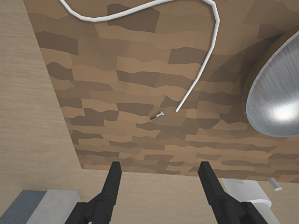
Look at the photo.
which nearer the bolt at (157, 115) or the cap at (274, 184) - the bolt
the spot at pixel (240, 180) depth value - 0.368 m
proximity winner the spot at pixel (113, 140) vs the spot at pixel (132, 57) - the spot at pixel (132, 57)
